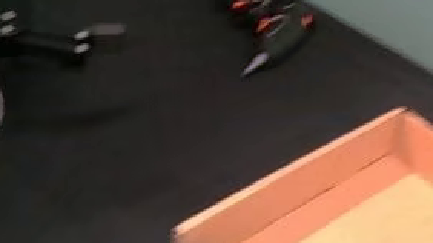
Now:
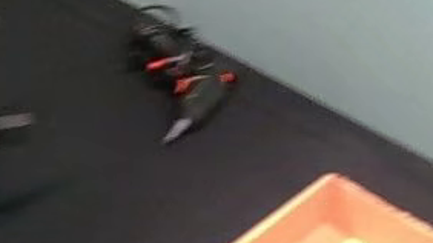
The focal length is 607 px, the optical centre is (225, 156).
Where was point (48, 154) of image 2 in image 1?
[135, 76]
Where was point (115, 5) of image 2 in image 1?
out of view
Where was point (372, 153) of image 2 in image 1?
out of view
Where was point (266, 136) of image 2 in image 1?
[340, 76]
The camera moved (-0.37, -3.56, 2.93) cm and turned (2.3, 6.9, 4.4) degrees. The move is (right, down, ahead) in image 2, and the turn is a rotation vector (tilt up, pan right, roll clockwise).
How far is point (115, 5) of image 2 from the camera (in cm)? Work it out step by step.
Same point in image 1: out of view, so can't triangulate
Estimated depth ≈ 67.8 cm
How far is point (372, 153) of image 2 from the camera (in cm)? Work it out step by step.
Same point in image 1: out of view, so can't triangulate
Estimated depth ≈ 51.0 cm
